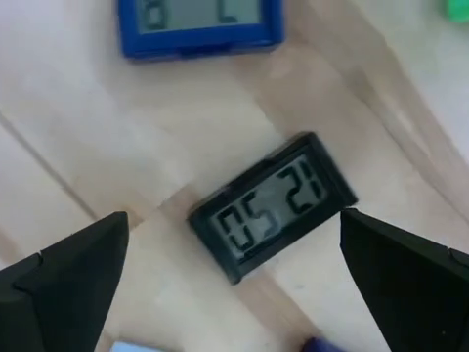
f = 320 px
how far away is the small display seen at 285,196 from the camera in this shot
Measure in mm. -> Maybe 131 millimeters.
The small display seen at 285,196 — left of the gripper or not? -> no
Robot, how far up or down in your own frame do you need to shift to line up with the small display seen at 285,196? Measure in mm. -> About 1 millimeter up.
